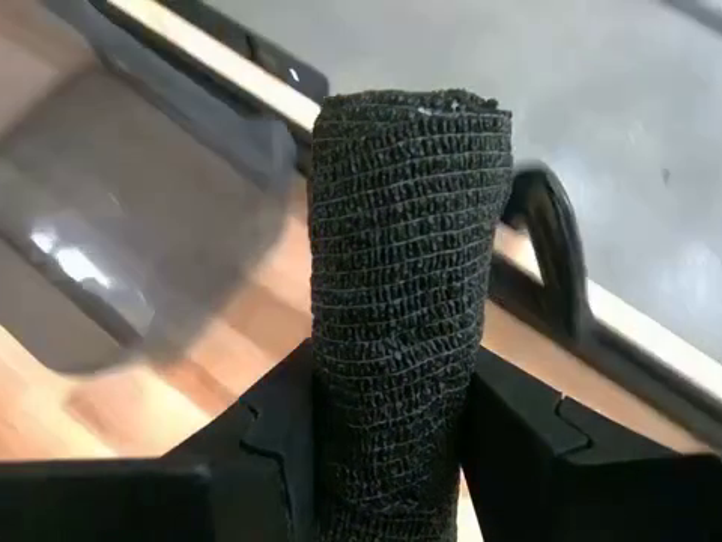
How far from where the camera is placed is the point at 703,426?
25.4 cm

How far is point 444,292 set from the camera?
0.258ft

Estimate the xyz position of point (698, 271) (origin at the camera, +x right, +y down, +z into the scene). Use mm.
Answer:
(826, 2, 1212)

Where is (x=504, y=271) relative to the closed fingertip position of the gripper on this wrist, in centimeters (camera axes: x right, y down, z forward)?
(7.0, -1.9, 15.5)

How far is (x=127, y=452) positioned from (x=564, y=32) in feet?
4.953

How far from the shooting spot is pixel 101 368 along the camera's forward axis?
0.261 meters

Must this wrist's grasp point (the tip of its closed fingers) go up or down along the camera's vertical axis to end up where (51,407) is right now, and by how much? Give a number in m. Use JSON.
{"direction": "down", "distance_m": 0.054}

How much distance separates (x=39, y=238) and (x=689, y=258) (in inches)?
54.01

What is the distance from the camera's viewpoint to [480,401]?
8.2cm

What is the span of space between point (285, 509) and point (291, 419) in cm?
1.2

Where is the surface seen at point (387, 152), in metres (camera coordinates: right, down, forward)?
(0.004, -0.018, 0.073)

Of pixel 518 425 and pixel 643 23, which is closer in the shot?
pixel 518 425

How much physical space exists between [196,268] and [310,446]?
21.7 centimetres

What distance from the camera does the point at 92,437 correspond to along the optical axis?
0.826ft

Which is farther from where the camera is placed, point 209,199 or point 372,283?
point 209,199

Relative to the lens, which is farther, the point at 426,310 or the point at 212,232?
the point at 212,232

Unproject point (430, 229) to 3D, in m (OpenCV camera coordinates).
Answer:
(0.011, -0.006, 0.076)

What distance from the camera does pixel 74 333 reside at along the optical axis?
0.264 metres

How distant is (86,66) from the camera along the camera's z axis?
0.996 ft

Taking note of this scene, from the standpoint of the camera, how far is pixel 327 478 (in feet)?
0.272

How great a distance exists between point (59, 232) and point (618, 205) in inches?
50.43

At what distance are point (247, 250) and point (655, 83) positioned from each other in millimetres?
1443

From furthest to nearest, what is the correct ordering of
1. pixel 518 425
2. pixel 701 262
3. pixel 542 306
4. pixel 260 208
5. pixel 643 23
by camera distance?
pixel 643 23
pixel 701 262
pixel 260 208
pixel 542 306
pixel 518 425

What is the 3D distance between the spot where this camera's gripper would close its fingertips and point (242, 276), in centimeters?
18.3

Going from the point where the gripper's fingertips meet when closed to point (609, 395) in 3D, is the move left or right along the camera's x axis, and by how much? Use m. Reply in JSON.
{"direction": "right", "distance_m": 0.129}

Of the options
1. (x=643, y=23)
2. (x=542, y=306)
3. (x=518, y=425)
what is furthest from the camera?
(x=643, y=23)

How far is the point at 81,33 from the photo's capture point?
30.0cm
